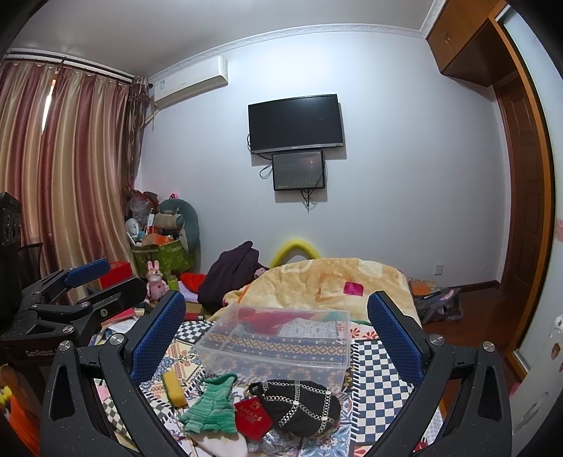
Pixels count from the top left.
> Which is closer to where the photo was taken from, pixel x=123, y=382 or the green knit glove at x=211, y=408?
pixel x=123, y=382
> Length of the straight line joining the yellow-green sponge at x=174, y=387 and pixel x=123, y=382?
33 cm
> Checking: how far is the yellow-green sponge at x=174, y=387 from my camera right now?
27 cm
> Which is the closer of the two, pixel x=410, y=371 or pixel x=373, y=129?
pixel x=410, y=371
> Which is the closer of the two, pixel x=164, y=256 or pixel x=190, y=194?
pixel x=164, y=256
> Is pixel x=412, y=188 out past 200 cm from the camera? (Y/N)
N
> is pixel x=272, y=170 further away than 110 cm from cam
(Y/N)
Y
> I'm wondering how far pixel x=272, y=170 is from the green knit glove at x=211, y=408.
167 cm
